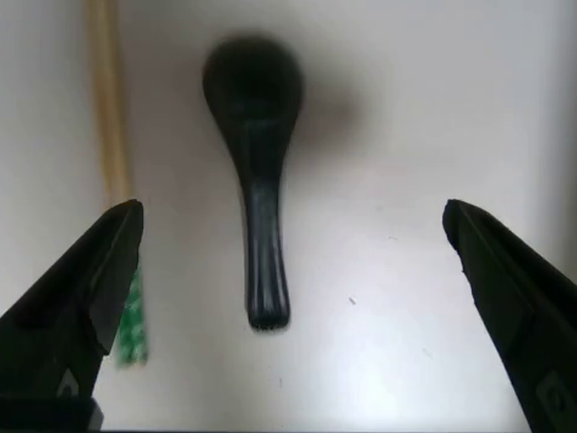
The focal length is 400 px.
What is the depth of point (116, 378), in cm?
21.4
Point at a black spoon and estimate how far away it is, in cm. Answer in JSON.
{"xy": [252, 84], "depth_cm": 18.6}
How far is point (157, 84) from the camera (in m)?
0.200
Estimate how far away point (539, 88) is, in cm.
20.1
